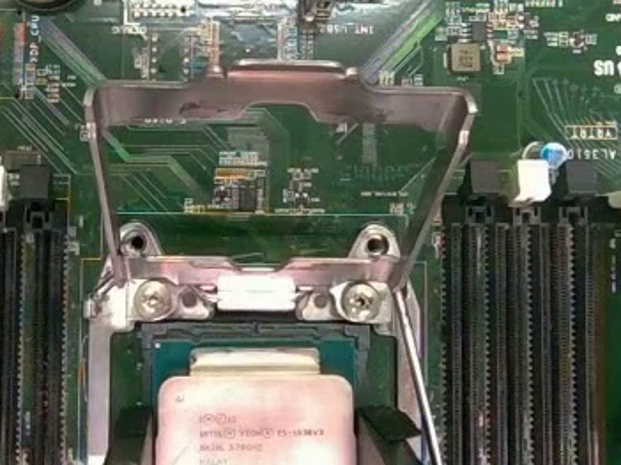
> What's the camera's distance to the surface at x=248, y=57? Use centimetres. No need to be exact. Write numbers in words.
sixteen centimetres
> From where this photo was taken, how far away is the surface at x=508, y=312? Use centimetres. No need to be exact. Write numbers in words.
seventeen centimetres
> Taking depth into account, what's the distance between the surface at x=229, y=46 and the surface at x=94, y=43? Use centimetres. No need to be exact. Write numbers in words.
three centimetres
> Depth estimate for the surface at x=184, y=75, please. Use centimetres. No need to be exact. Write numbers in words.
sixteen centimetres
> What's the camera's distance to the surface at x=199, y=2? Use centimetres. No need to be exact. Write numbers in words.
sixteen centimetres
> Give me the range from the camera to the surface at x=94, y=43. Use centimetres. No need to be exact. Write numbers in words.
sixteen centimetres
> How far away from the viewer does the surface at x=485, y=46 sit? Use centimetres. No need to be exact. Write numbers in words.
seventeen centimetres
